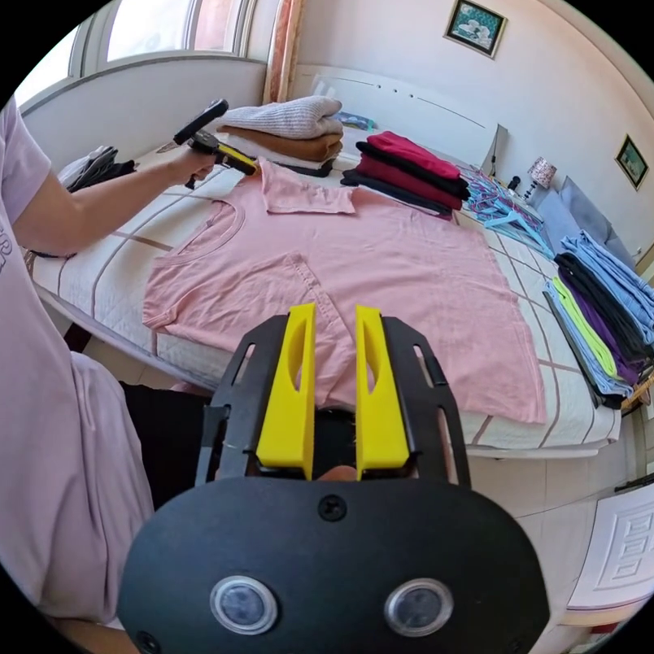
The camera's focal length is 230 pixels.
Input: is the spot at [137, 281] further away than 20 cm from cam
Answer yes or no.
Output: yes
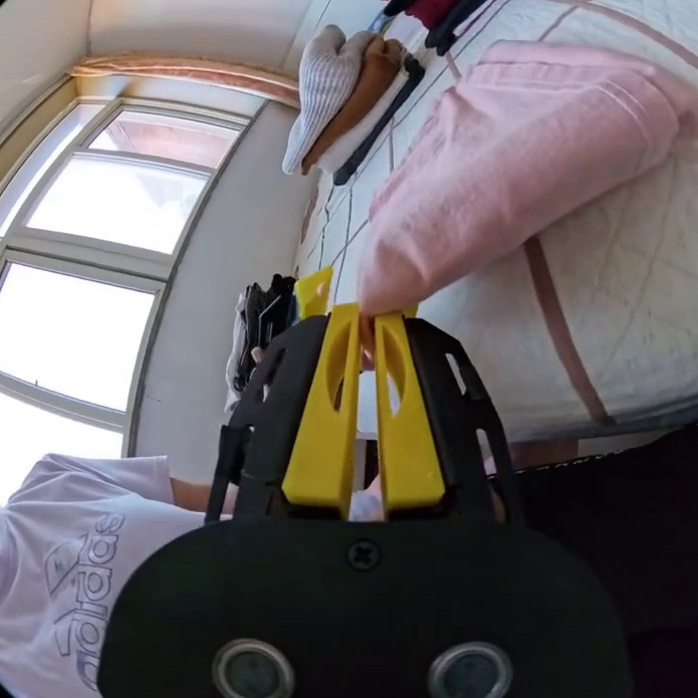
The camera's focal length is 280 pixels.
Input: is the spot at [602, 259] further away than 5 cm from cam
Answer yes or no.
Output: yes
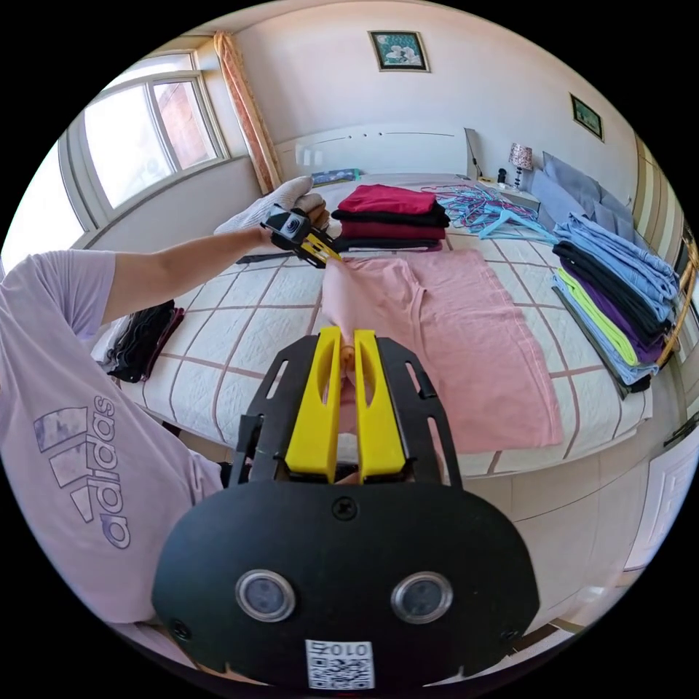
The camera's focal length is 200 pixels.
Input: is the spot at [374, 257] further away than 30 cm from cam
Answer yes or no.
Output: yes
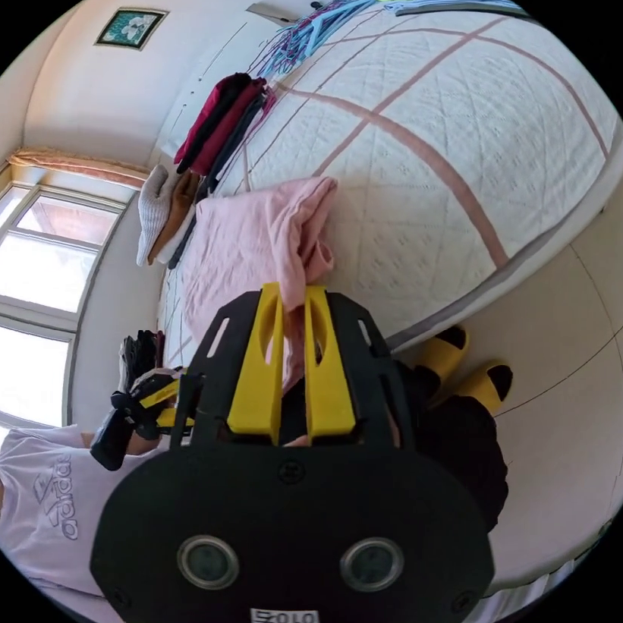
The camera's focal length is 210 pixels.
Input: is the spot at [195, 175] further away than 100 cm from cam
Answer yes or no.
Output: no
